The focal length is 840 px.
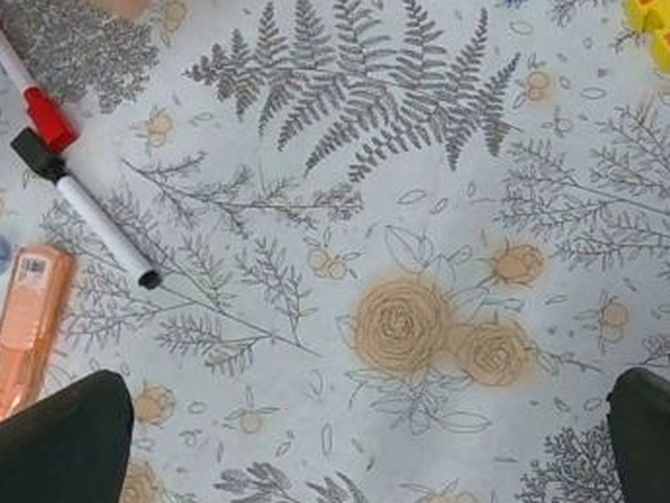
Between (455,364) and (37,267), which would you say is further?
(37,267)

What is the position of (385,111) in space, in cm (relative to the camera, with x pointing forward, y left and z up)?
(38.5, -2.3, 6.3)

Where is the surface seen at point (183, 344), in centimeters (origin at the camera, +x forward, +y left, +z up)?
(38.1, 6.8, -4.2)

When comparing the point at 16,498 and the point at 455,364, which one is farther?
the point at 455,364

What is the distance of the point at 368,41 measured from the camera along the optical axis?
39.6 centimetres

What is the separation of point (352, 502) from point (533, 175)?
15.9 cm

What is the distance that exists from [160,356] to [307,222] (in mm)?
90

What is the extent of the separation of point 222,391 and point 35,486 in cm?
26.4

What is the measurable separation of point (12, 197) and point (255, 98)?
131 millimetres

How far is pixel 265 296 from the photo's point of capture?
37.7 centimetres

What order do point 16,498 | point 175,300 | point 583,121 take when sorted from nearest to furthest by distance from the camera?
1. point 16,498
2. point 583,121
3. point 175,300

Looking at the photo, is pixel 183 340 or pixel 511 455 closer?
pixel 511 455

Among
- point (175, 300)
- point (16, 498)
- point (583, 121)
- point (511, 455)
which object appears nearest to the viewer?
point (16, 498)

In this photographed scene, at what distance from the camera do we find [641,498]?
5.11 inches

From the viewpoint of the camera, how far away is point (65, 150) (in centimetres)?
42.0

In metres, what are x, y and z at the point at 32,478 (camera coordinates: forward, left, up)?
(0.108, 0.039, -0.029)

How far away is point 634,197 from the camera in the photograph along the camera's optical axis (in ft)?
1.146

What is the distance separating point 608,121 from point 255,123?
16.0cm

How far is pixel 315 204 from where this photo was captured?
38.2cm

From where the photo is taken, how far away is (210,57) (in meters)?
0.414

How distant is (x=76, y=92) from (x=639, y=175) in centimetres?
27.2

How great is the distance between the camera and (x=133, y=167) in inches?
16.11

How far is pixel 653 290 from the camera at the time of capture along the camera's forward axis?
0.338 m
